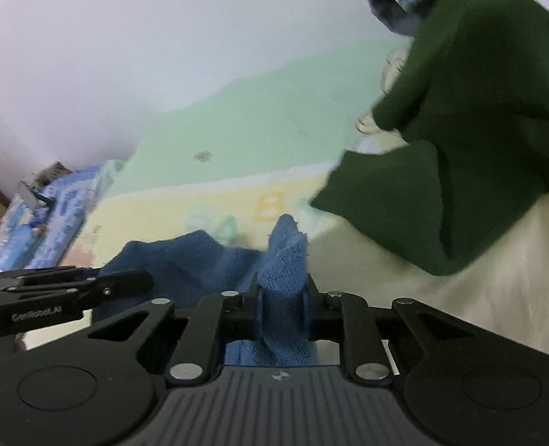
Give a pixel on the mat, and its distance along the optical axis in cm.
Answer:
(510, 294), 14.1 cm

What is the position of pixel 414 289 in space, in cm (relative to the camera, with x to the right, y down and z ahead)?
(8.4, 4.1, 17.6)

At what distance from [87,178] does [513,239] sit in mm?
813

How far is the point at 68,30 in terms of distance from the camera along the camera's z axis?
1.553ft

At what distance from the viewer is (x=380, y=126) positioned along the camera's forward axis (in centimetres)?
25.0

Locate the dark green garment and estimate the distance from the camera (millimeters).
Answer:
(475, 130), 180 millimeters

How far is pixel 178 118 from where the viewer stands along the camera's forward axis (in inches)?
21.90

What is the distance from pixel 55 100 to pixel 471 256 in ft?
3.11

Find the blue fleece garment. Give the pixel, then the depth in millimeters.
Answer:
(181, 262), 228 millimeters

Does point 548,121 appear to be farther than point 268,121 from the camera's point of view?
No

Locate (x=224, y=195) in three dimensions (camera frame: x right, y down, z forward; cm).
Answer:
(-5.3, -2.8, 33.2)

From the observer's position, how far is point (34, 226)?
2.268ft

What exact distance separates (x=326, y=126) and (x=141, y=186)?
0.29 meters

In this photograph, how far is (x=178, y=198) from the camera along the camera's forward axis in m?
0.38

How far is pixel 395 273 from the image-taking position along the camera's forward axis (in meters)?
0.19

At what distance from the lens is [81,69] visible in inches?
22.01

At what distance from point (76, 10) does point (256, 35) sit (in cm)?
39.3

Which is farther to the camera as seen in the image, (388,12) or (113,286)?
(388,12)

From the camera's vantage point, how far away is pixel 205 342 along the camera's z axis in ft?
0.23

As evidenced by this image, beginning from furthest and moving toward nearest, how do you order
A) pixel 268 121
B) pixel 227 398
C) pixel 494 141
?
pixel 268 121 > pixel 494 141 > pixel 227 398
